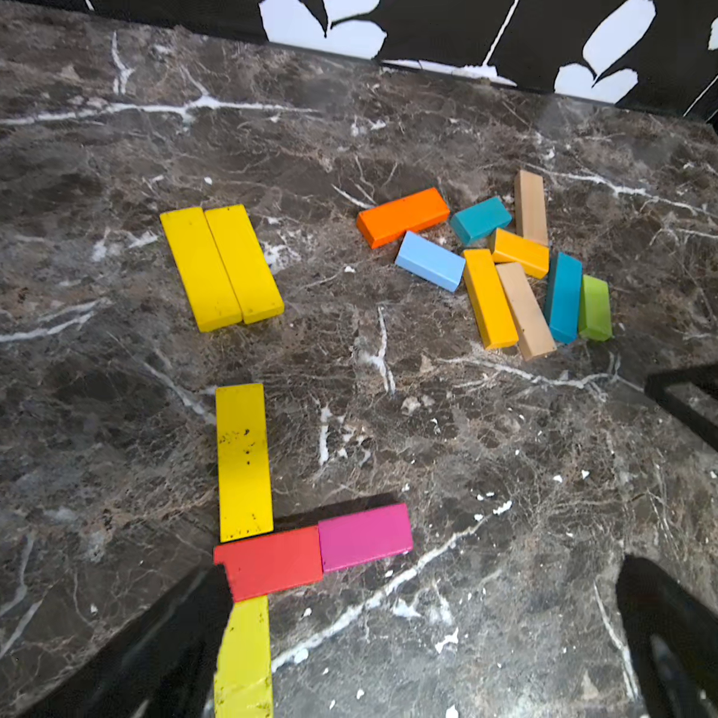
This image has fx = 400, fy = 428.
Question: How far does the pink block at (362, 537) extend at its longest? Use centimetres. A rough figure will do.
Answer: about 6cm

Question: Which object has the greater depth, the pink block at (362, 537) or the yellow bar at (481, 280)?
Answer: the yellow bar

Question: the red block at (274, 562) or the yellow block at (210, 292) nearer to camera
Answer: the red block

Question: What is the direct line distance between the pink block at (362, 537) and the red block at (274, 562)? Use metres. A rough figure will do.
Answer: about 0.05m

